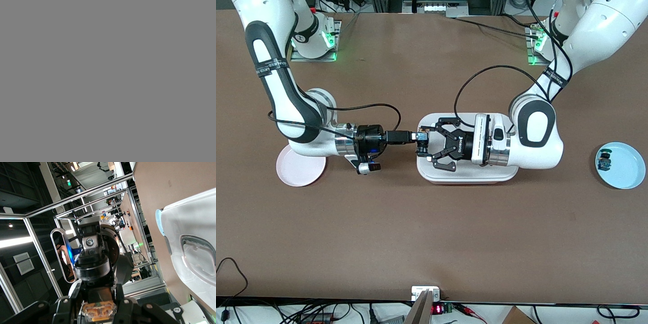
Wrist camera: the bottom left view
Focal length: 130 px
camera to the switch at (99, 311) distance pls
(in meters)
0.131 m.
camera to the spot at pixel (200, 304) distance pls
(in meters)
0.693 m.
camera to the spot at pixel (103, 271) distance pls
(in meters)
0.127 m.
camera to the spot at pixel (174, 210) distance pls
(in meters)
0.287 m.
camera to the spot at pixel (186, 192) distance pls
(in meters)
0.491 m.
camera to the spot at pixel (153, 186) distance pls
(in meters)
0.792 m.
